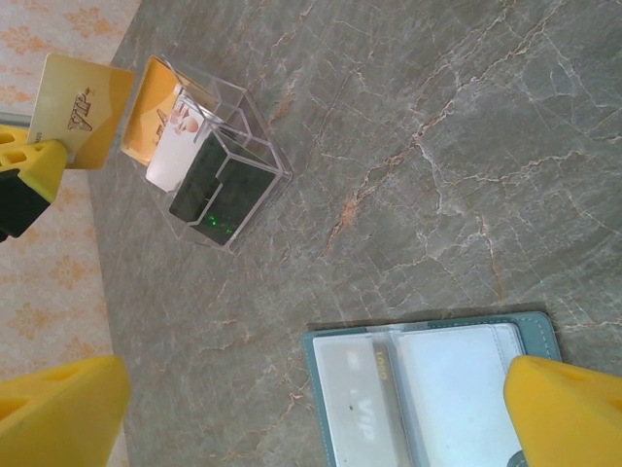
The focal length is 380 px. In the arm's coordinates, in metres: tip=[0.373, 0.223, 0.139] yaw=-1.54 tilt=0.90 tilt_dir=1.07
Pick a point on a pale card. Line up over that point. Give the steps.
Pale card: at (354, 404)
Where the gripper would land: (507, 298)
Error right in the picture ≈ -0.083 m
Error up in the picture ≈ -0.077 m
Picture right, in the arm's axes = (cos(yaw), sin(yaw)) = (cos(-1.54), sin(-1.54)) = (0.031, -1.000)
Picture up, in the arm's axes = (-sin(yaw), cos(yaw)) = (1.000, 0.031)
Move = error right × picture right + error up × picture up = -0.083 × (0.031, -1.000) + (-0.077) × (1.000, 0.031) = (-0.080, 0.081) m
New position = tip + move = (0.373, 0.223) + (-0.080, 0.081) = (0.293, 0.304) m
Length of the move = √((-0.080)² + 0.081²) = 0.114 m
Lined up before moving (within 0.02 m)? 0.114 ≥ 0.02, so no
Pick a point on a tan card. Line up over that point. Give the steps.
Tan card: at (83, 102)
Where the gripper would land: (507, 298)
Error right in the picture ≈ -0.219 m
Error up in the picture ≈ 0.112 m
Picture right, in the arm's axes = (cos(yaw), sin(yaw)) = (cos(-1.54), sin(-1.54)) = (0.031, -1.000)
Picture up, in the arm's axes = (-sin(yaw), cos(yaw)) = (1.000, 0.031)
Move = error right × picture right + error up × picture up = -0.219 × (0.031, -1.000) + 0.112 × (1.000, 0.031) = (0.105, 0.222) m
New position = tip + move = (0.373, 0.223) + (0.105, 0.222) = (0.478, 0.445) m
Length of the move = √(0.105² + 0.222²) = 0.246 m
Lined up before moving (within 0.02 m)? 0.246 ≥ 0.02, so no
